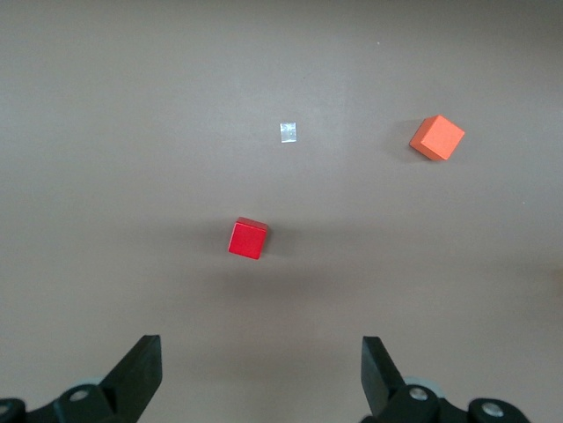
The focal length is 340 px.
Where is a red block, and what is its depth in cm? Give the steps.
Pixel: (249, 233)
Opposite edges: (243, 256), (253, 220)
Apparent size = √((253 − 243)² + (256 − 220)²) = 37 px
True size ≈ 5.7 cm
Depth = focal length × true size ÷ apparent size = 340 × 5.7 ÷ 37 = 52.4 cm
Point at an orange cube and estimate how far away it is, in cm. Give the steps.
Pixel: (436, 138)
Opposite edges: (425, 155), (448, 121)
Apparent size = √((448 − 425)² + (155 − 121)²) = 41 px
True size ≈ 5.9 cm
Depth = focal length × true size ÷ apparent size = 340 × 5.9 ÷ 41 = 48.9 cm
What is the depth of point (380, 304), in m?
0.593
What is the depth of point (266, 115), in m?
0.542
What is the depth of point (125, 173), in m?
0.551
